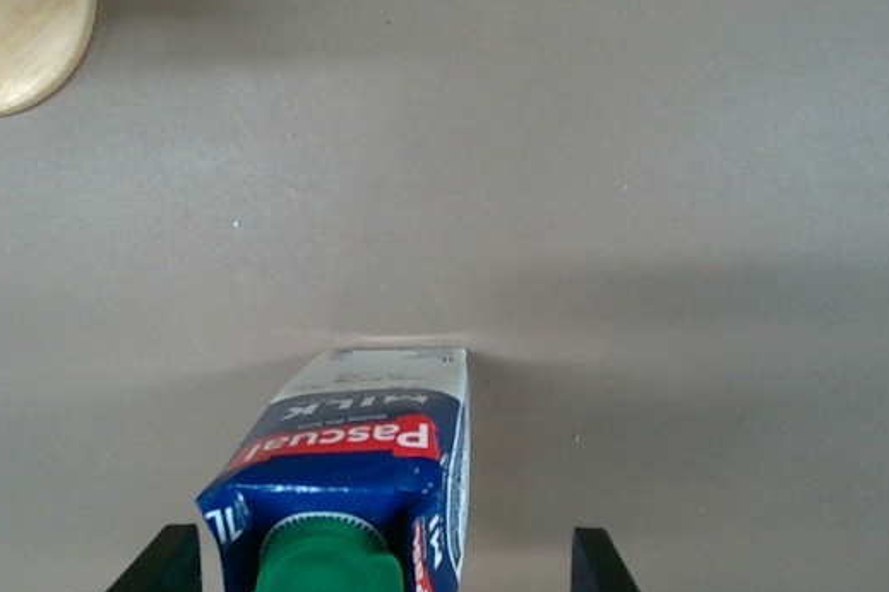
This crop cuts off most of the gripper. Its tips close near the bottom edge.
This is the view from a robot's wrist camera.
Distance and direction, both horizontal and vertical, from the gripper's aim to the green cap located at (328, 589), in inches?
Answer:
left 0.5, down 0.0
